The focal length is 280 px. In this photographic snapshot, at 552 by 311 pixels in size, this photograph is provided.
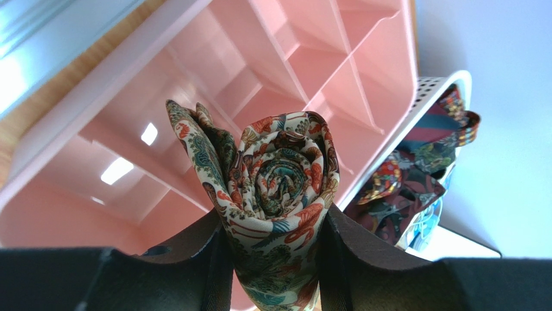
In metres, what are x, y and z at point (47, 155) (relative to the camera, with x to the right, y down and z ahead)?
(-0.099, -0.001, 0.118)

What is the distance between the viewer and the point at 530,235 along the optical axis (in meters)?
0.620

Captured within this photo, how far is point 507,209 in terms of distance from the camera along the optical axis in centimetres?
60.3

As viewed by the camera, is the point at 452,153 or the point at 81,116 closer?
the point at 81,116

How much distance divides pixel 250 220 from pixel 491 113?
52.6 cm

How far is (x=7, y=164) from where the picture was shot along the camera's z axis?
17.9cm

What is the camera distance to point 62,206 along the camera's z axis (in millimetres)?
205

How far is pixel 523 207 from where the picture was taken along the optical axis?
56.7cm

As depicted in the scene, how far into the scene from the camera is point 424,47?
17.60 inches

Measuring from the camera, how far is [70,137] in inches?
4.78

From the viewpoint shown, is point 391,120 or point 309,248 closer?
point 309,248

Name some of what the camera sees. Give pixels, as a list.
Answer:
- rolled tie (280, 188)

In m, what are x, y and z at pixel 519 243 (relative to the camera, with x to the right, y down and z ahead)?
(0.578, 0.205, 0.668)

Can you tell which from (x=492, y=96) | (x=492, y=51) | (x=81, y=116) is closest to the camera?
(x=81, y=116)

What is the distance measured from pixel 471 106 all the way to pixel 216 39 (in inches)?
17.71

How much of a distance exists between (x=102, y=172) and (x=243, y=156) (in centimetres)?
16.7

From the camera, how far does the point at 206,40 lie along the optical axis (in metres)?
0.228

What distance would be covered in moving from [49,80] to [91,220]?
0.109m
